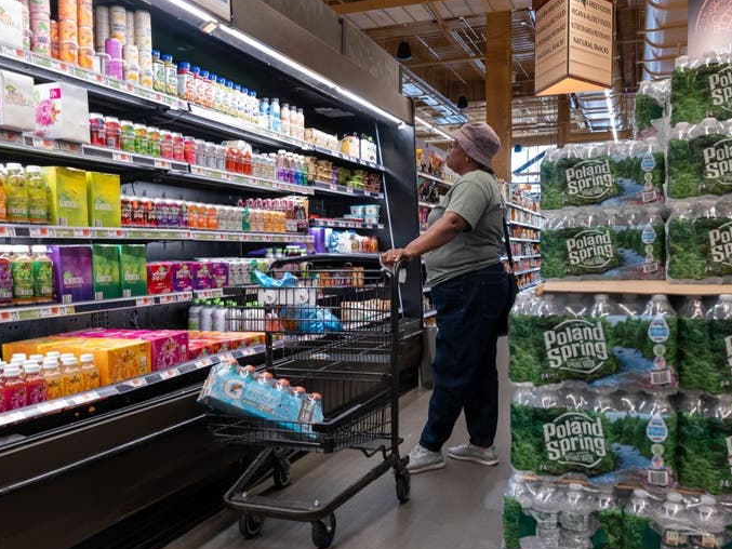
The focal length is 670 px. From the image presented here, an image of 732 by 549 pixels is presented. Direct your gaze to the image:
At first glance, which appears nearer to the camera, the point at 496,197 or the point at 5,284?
the point at 5,284

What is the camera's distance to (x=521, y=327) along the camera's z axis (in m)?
2.16

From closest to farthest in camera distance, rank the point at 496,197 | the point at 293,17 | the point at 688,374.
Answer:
1. the point at 688,374
2. the point at 496,197
3. the point at 293,17

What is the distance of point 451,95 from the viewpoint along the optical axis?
61.1 ft

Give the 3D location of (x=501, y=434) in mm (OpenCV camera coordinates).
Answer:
(869, 1031, 4311)

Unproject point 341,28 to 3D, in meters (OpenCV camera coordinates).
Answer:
(-0.18, -1.80, 4.95)

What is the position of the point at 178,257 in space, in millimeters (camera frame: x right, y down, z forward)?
(-1121, -100, 4064)

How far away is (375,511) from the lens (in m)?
3.06

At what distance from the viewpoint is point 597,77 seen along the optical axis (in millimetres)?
4849

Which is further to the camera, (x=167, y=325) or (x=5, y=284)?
(x=167, y=325)

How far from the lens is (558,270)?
222 centimetres

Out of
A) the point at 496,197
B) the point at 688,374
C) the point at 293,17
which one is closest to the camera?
the point at 688,374

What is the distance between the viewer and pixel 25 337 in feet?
9.74

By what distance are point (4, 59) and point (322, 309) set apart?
158 centimetres

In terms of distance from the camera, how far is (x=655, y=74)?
12298 mm

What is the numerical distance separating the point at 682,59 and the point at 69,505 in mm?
2504

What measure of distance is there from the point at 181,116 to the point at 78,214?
0.98 metres

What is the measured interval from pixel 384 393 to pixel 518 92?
646 inches

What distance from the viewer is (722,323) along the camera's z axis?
193 centimetres

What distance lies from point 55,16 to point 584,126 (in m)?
22.1

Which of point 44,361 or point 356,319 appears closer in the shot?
point 44,361

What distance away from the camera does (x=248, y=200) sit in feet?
14.7

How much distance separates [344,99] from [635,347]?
11.3 feet
